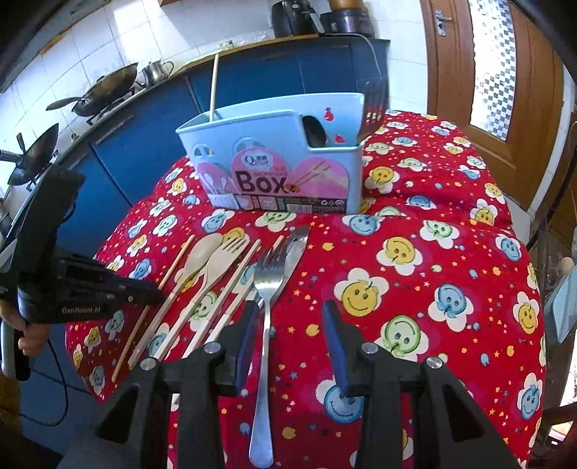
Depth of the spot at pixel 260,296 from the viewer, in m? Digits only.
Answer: 0.169
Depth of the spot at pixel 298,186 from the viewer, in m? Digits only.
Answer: 0.202
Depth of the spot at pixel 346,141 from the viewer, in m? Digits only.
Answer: 0.207
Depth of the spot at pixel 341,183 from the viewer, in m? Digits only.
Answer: 0.189
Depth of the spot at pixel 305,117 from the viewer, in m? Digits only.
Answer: 0.194
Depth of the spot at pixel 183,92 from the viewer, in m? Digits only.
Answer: 0.534
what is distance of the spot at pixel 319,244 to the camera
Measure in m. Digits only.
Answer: 0.193
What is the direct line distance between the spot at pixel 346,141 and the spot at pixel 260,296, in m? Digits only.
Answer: 0.176
